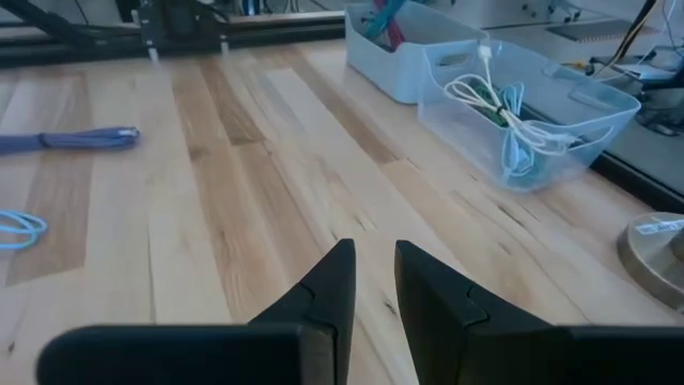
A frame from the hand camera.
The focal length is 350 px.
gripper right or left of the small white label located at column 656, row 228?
left
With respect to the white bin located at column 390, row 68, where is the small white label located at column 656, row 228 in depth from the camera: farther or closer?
closer
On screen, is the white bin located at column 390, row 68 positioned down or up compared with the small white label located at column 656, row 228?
up
